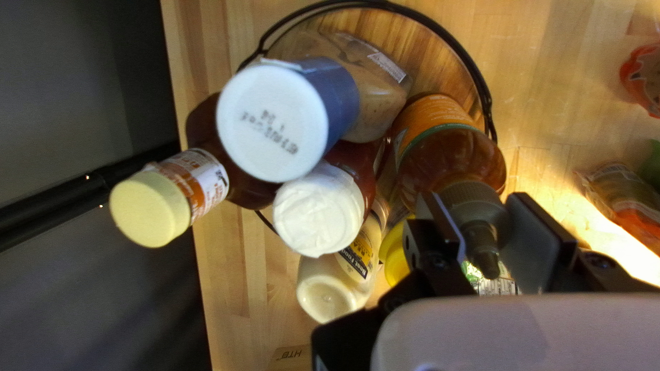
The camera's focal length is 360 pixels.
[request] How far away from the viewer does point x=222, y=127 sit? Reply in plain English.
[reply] From the lens, point x=222, y=127 is about 0.125 m away.
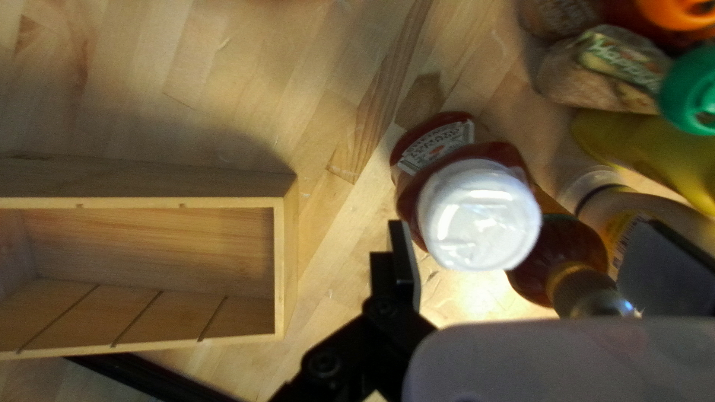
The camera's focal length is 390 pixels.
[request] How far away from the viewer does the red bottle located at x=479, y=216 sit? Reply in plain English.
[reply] From the lens, the red bottle located at x=479, y=216 is about 0.173 m away.
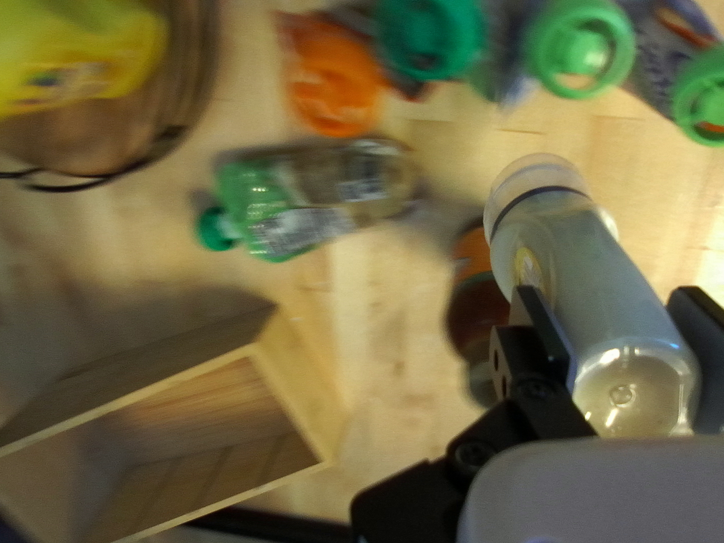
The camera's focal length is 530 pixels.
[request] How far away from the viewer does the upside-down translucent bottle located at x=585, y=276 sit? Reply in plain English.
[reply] From the lens, the upside-down translucent bottle located at x=585, y=276 is about 0.150 m away.
